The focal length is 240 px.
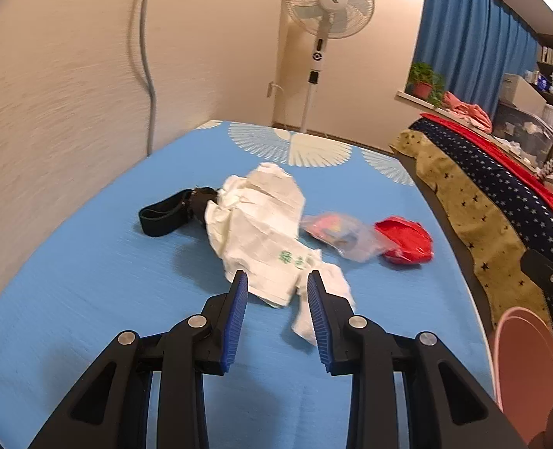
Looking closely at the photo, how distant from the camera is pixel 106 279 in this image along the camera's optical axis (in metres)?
0.162

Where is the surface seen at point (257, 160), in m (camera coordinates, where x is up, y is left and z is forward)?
(0.104, 0.031, 0.381)

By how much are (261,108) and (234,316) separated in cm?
112.4

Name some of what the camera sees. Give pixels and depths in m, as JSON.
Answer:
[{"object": "black strap", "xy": [170, 212], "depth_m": 0.216}, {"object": "blue table", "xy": [85, 294], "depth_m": 0.143}, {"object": "small white scrap", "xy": [338, 281], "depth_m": 0.188}, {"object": "red wrapper", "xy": [404, 242], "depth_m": 0.234}]

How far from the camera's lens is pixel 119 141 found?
0.250 metres

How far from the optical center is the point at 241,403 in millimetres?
116

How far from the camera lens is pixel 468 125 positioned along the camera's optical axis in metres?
1.149

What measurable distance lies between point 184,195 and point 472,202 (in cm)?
65.5

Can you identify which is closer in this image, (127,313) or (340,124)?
(127,313)

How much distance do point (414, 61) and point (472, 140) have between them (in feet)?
5.026

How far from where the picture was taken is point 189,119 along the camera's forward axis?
41.9cm

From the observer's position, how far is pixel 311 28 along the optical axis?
878 millimetres

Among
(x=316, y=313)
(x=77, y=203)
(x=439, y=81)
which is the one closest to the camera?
(x=316, y=313)

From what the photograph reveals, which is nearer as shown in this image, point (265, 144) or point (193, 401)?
point (193, 401)

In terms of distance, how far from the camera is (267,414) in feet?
0.369

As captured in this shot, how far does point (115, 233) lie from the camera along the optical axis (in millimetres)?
201

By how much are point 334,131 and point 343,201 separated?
1.268m

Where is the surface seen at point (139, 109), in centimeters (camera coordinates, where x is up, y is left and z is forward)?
(16.0, 19.2, 26.6)
